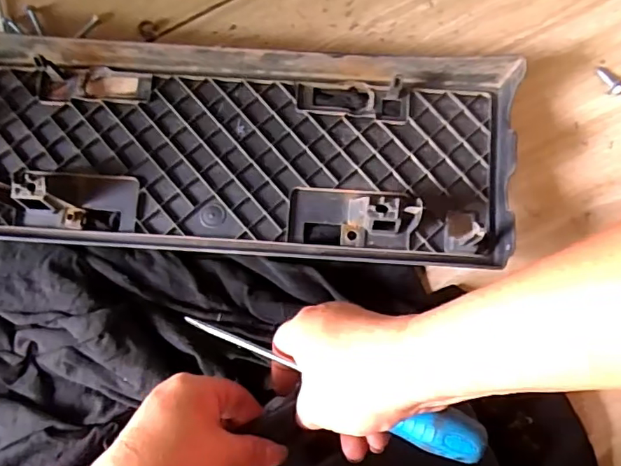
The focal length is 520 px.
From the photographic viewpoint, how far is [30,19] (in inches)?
17.87

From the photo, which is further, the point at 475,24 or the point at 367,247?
the point at 475,24

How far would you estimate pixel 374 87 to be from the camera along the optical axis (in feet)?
1.433

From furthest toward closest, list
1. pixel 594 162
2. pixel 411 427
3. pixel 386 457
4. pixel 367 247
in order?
1. pixel 594 162
2. pixel 367 247
3. pixel 386 457
4. pixel 411 427

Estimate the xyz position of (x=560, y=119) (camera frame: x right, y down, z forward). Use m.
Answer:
(0.211, -0.095, 0.448)

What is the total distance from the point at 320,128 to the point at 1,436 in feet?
1.159

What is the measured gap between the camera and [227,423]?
1.124 ft

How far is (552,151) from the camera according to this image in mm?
449

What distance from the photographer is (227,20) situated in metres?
0.453

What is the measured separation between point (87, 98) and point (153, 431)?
0.284 metres

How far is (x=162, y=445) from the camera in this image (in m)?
0.276

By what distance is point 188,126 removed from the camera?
431 millimetres

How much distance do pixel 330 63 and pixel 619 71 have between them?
247mm

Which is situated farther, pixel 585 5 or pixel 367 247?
pixel 585 5

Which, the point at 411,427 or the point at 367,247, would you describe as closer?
the point at 411,427

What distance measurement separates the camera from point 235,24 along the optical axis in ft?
1.490

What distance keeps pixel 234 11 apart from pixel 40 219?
0.235 meters

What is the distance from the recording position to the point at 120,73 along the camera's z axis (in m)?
0.446

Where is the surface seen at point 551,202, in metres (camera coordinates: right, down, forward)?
(0.206, -0.025, 0.451)

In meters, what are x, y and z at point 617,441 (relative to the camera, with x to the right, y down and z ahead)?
(0.258, 0.175, 0.433)

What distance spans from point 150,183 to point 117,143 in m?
0.044

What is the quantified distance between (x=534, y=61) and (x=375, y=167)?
0.550 feet

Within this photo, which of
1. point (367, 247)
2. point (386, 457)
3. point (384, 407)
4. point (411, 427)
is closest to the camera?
point (384, 407)
